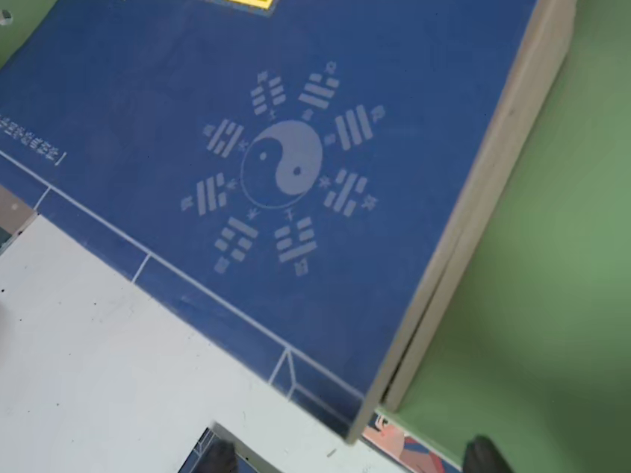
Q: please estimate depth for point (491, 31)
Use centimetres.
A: 11.5 centimetres
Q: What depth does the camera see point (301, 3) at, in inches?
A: 5.7 inches
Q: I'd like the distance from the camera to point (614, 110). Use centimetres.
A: 15.3 centimetres
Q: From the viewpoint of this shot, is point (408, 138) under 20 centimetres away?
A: yes
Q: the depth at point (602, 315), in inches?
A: 5.1 inches
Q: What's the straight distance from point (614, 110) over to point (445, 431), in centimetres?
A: 10.7 centimetres
